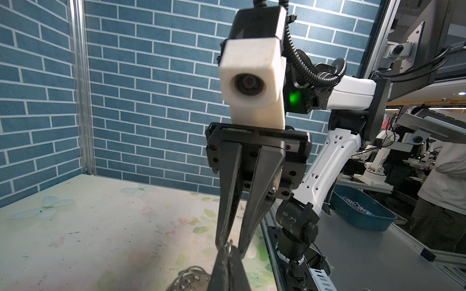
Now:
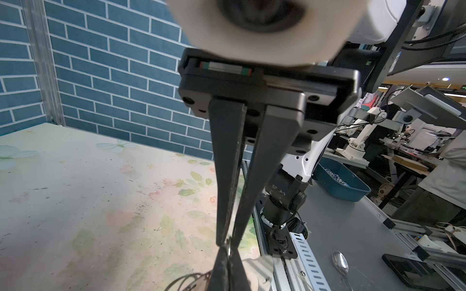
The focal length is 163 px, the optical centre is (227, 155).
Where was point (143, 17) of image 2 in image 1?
[162, 83]
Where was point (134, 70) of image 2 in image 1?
[154, 124]
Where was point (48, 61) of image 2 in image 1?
[88, 124]
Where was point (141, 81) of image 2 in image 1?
[160, 132]
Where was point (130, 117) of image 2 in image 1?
[150, 163]
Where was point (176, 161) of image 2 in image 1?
[190, 200]
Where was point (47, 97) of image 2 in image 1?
[84, 152]
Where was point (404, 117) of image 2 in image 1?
[413, 138]
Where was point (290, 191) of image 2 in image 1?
[301, 219]
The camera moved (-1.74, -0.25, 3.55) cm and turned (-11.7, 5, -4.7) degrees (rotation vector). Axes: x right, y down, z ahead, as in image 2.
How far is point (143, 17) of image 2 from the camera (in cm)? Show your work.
Match in image 1: (162, 83)
Lens distortion: small, but non-square pixels can throw off triangulation
Estimated depth ~ 47.5 cm
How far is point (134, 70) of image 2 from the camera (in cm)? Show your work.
Match in image 1: (154, 124)
Lens distortion: small, but non-square pixels can throw off triangulation
Estimated depth ~ 53.3 cm
